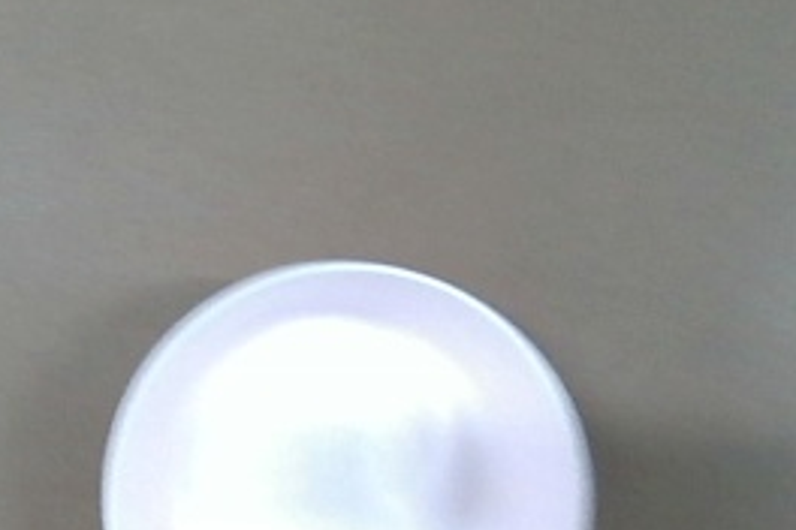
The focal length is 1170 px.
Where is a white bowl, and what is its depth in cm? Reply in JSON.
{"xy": [348, 465], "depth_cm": 33.2}
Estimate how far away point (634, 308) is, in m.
0.33
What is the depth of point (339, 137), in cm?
32.8
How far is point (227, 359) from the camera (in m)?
0.32
